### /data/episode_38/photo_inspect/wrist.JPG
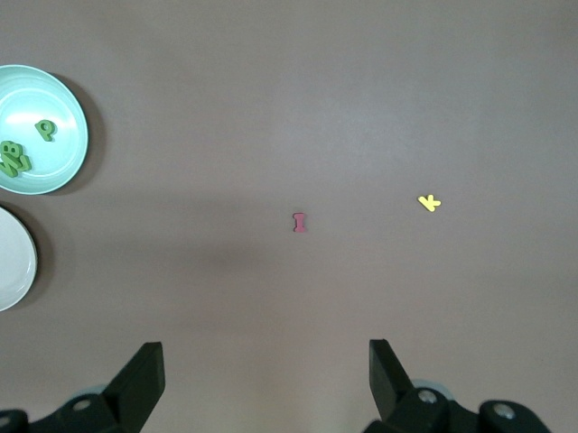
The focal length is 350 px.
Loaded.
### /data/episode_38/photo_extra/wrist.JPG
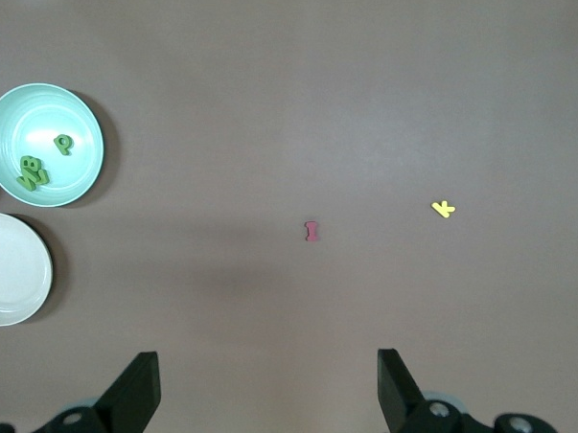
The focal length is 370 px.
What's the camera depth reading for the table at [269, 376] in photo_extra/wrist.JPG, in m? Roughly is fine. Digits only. 0.66
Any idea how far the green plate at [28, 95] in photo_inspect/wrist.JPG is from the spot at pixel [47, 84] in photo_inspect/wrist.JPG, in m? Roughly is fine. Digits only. 0.04
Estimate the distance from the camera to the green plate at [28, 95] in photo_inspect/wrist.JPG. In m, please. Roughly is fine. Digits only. 0.55
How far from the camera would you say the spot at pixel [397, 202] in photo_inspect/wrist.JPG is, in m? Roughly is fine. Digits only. 0.59
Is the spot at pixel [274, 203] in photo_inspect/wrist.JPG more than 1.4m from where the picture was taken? no
